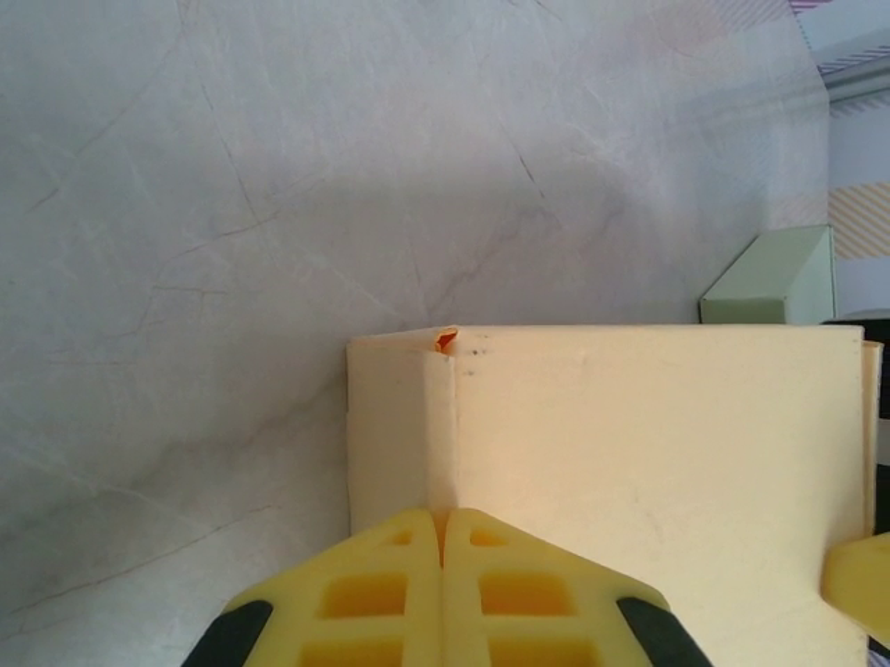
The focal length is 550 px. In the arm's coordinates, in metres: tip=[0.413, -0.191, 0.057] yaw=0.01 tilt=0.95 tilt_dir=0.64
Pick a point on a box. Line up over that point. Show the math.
Box: pixel (626, 459)
Where the gripper would land: (311, 504)
Error right in the image ≈ 0.038 m
Error up in the image ≈ 0.010 m
Image right, in the arm's axes = (cos(yaw), sin(yaw)) = (cos(0.01), sin(0.01)) = (1.000, 0.010)
Image up, in the arm's axes = (-sin(yaw), cos(yaw)) = (-0.010, 1.000)
Move = error right × image right + error up × image up = 0.038 × (1.000, 0.010) + 0.010 × (-0.010, 1.000) = (0.038, 0.010) m
Goal = tip + move = (0.413, -0.191) + (0.038, 0.010) = (0.451, -0.181) m
Length of the move = √(0.038² + 0.010²) = 0.039 m
Lined up to begin with (within 0.02 m)? 0.039 ≥ 0.02, so no
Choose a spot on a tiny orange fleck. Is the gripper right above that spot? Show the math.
Tiny orange fleck: pixel (445, 338)
Where the gripper would land: (311, 504)
Error right in the image ≈ 0.002 m
Error up in the image ≈ 0.034 m
Image right, in the arm's axes = (cos(yaw), sin(yaw)) = (cos(0.01), sin(0.01)) = (1.000, 0.010)
Image up, in the arm's axes = (-sin(yaw), cos(yaw)) = (-0.010, 1.000)
Move = error right × image right + error up × image up = 0.002 × (1.000, 0.010) + 0.034 × (-0.010, 1.000) = (0.002, 0.034) m
Goal = tip + move = (0.413, -0.191) + (0.002, 0.034) = (0.415, -0.157) m
Length of the move = √(0.002² + 0.034²) = 0.034 m
Lined up (within 0.02 m)? 0.034 ≥ 0.02, so no
